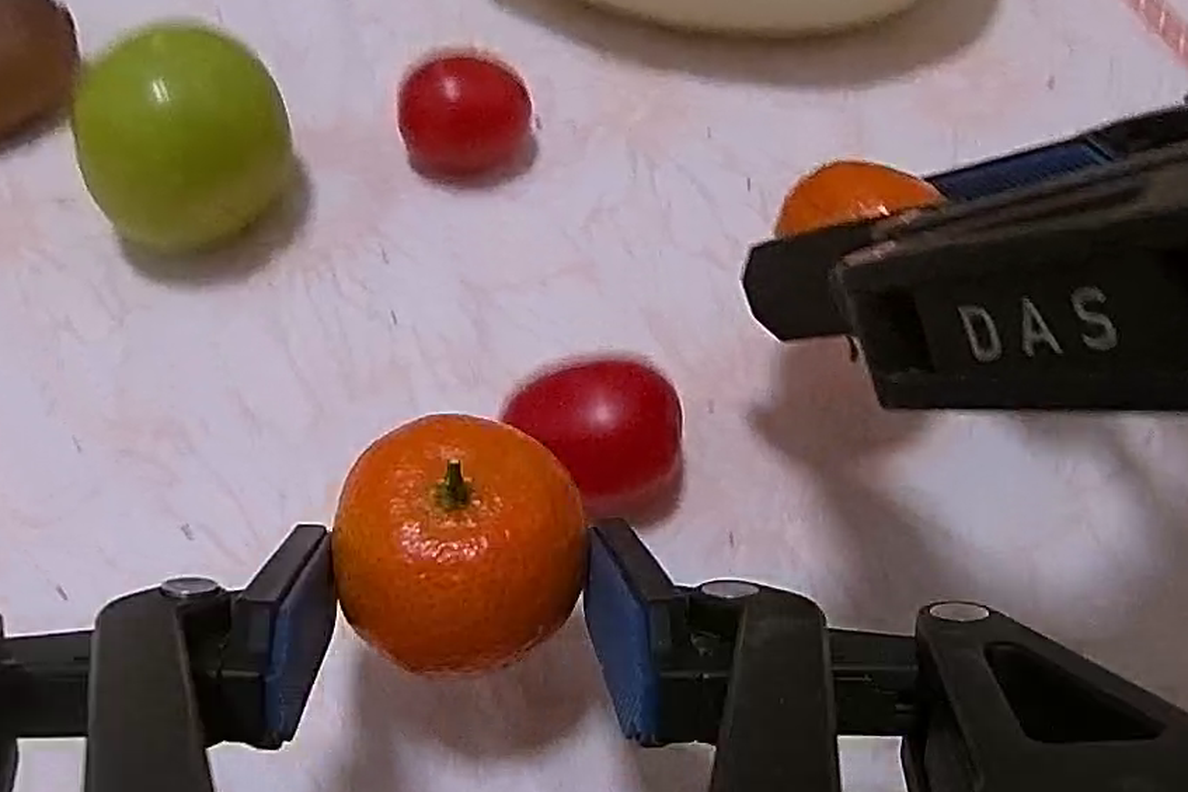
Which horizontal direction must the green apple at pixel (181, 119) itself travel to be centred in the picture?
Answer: Right
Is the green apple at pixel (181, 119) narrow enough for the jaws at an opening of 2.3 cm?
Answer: No
